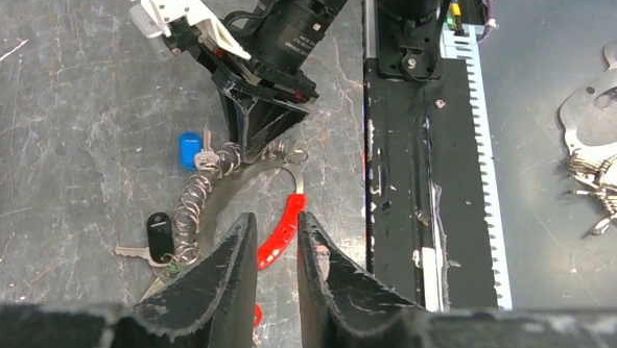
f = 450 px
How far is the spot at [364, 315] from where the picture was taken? Close to 2.8 in.
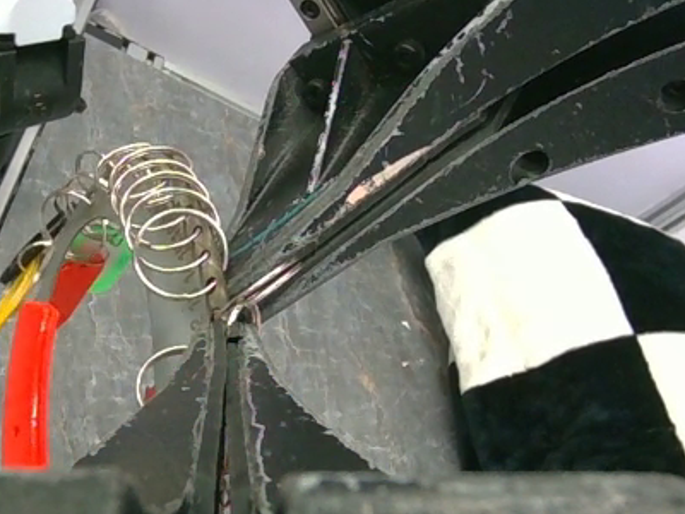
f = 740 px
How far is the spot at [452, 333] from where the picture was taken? Close to 27.1 in.
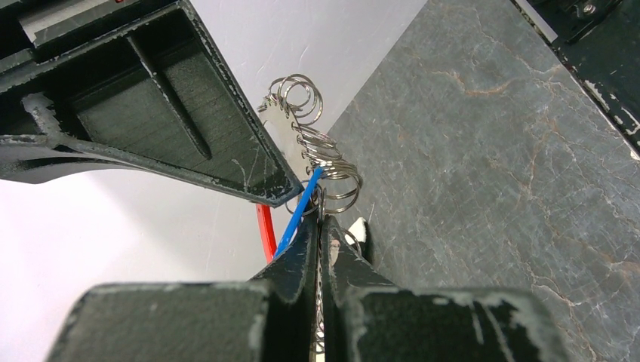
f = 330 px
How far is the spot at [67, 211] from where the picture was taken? Close to 27.6 in.
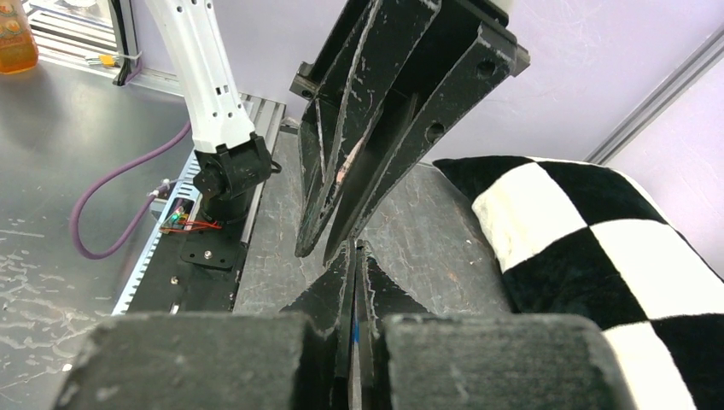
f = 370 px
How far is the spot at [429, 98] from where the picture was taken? Close to 6.1 in.
